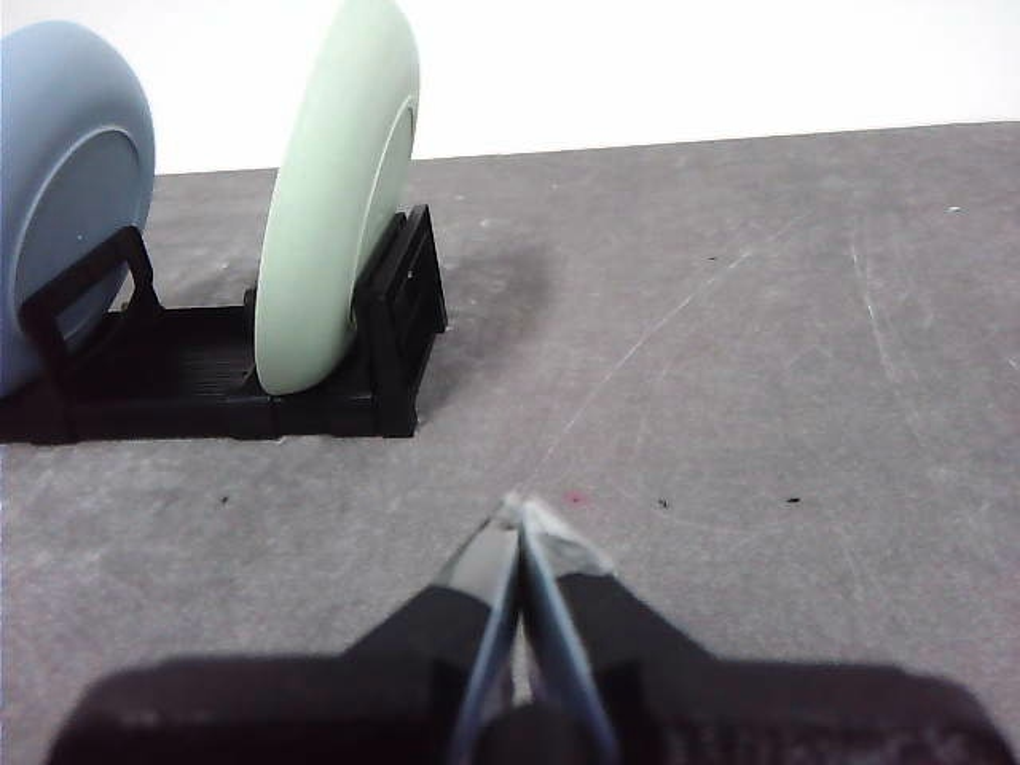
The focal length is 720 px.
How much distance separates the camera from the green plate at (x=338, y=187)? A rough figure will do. Close to 269 millimetres.
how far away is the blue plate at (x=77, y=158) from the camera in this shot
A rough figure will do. The blue plate at (x=77, y=158) sits about 334 millimetres away.
